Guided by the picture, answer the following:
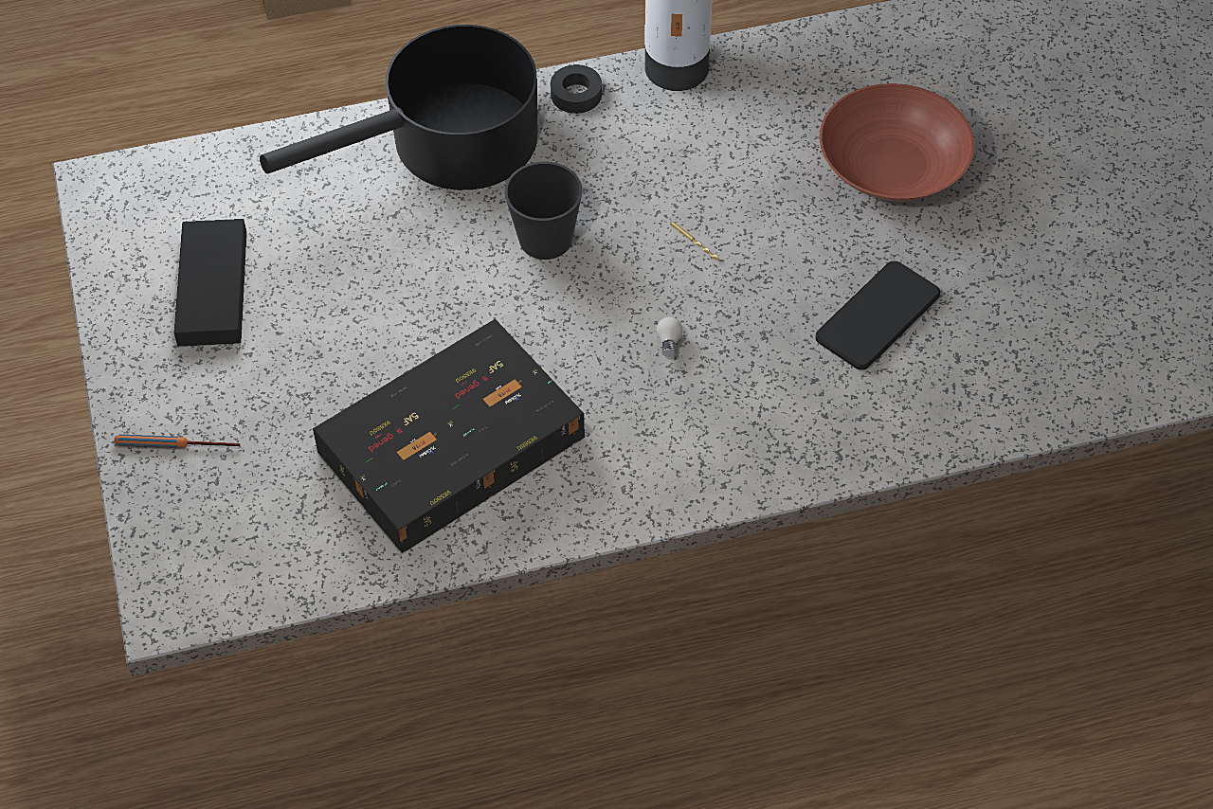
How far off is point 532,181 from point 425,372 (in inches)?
10.68

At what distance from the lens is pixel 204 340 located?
226.8cm

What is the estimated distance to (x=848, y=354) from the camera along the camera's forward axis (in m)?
2.252

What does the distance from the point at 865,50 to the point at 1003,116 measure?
186 mm

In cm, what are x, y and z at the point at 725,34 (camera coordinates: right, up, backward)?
(14.3, 44.4, -254.0)

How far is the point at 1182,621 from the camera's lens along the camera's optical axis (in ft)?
9.103

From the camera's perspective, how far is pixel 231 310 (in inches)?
89.45

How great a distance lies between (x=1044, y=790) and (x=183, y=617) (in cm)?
114.3

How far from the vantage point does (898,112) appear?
8.007ft

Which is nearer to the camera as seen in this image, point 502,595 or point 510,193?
point 510,193

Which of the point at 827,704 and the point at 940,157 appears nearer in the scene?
the point at 940,157

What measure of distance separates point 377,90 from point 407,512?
138.6 centimetres

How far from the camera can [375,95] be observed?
10.924 ft

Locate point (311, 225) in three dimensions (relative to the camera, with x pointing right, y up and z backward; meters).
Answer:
(-0.330, 0.200, -2.372)

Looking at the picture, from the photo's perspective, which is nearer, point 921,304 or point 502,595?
point 921,304

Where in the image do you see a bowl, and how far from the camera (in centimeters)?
(896, 141), 243.3 centimeters

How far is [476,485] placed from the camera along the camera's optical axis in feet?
6.971

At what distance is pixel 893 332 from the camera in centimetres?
226.9

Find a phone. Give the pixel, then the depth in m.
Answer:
(878, 314), 2.283 m
